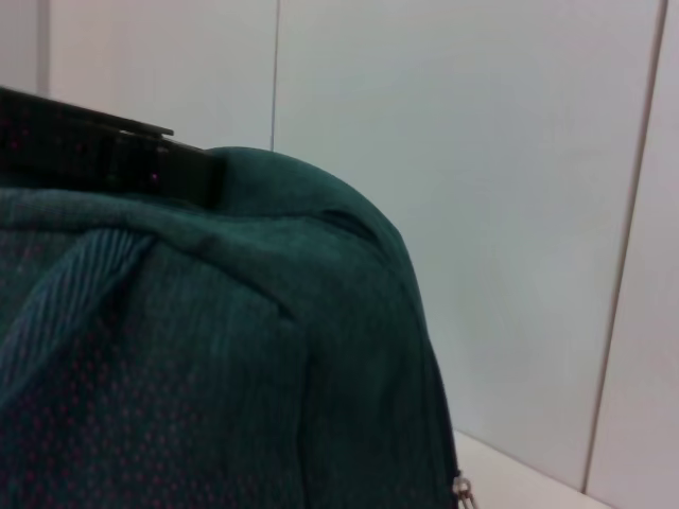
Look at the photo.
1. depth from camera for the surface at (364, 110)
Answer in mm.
549
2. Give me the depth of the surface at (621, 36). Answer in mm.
395
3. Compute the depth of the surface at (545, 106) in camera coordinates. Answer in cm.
43.2
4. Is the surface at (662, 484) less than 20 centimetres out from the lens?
No.
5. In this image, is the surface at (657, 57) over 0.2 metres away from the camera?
Yes.
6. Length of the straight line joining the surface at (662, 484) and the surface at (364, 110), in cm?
35.4
